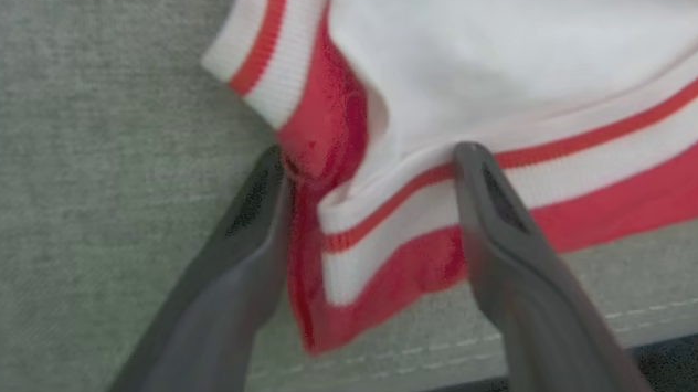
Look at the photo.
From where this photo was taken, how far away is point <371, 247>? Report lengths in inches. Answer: approx. 4.1 in
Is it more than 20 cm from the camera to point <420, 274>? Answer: nope
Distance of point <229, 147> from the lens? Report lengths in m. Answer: approx. 0.095 m
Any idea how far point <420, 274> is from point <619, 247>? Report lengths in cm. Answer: approx. 5.0 cm
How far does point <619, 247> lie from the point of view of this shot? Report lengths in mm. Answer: approx. 126 mm
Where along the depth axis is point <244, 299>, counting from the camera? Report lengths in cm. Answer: approx. 7.8 cm
